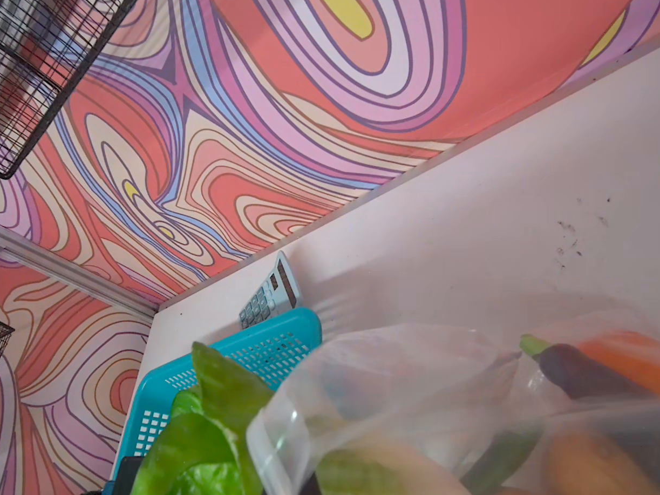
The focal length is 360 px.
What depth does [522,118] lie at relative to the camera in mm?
495

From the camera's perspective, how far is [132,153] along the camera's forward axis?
1.842 ft

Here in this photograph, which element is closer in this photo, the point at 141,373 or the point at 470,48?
the point at 470,48

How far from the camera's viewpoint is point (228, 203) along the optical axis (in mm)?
634

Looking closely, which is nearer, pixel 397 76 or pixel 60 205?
pixel 397 76

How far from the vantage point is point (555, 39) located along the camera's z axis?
1.465 ft

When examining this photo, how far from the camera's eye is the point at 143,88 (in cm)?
48.6

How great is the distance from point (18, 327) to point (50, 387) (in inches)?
5.08

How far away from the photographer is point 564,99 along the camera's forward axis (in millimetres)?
454

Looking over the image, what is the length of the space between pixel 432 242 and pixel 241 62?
319 mm

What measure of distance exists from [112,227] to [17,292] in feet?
0.777

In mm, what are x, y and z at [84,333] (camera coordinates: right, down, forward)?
(-552, 182, 752)

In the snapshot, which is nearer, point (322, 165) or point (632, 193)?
point (632, 193)

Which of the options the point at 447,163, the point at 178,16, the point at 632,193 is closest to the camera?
the point at 632,193

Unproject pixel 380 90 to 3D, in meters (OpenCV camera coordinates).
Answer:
(0.061, -0.188, 0.490)

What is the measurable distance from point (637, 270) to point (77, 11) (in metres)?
0.604

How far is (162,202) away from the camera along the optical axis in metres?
0.634

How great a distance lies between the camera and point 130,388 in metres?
0.794

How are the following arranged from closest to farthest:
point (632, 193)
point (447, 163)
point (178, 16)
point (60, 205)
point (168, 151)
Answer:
point (632, 193) → point (178, 16) → point (447, 163) → point (168, 151) → point (60, 205)

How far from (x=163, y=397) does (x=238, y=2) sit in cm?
51.0

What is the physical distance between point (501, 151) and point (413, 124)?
0.118m

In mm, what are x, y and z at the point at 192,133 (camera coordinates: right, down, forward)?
(-209, -159, 536)

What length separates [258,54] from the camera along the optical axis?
457 mm
